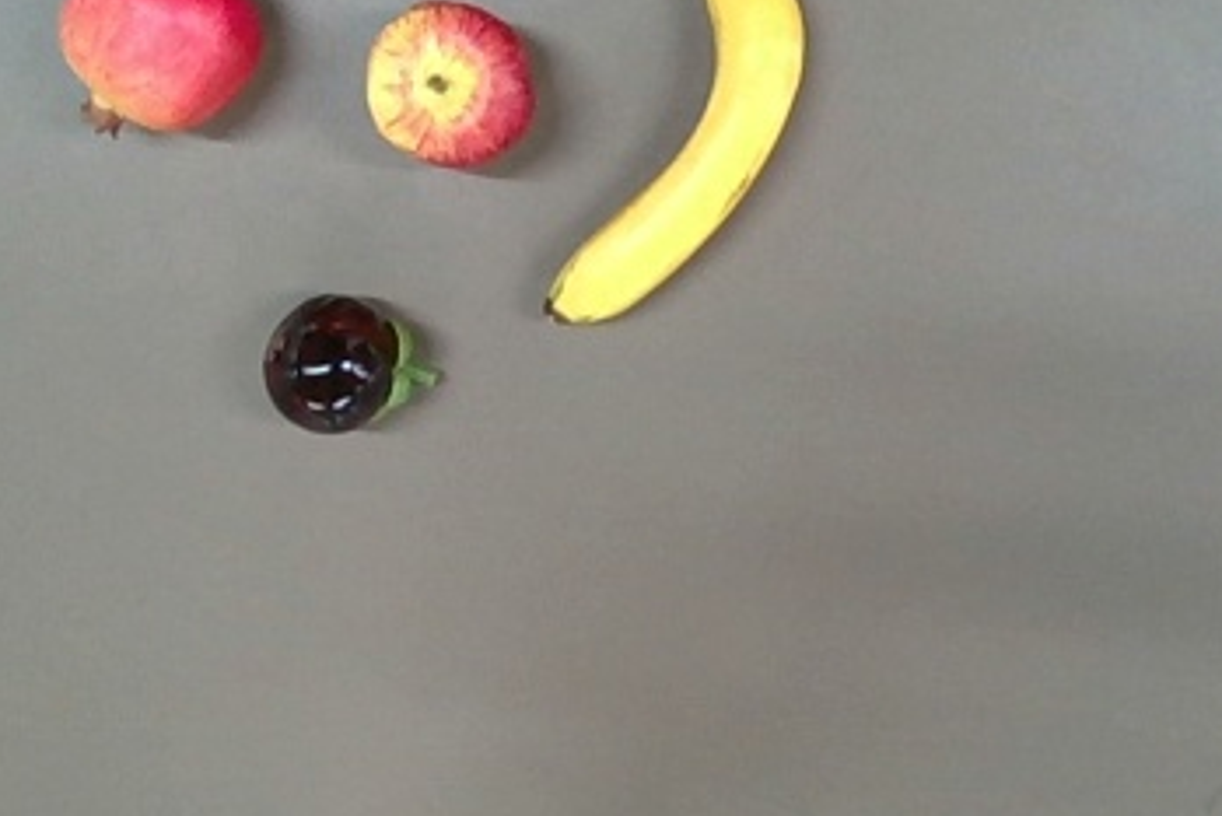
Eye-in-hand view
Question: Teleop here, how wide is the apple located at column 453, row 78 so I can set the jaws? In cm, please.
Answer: 6.6 cm

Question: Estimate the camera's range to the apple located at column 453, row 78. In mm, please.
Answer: 553 mm

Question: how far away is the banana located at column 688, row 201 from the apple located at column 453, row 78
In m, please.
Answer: 0.113 m

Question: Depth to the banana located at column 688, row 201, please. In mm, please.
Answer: 593 mm

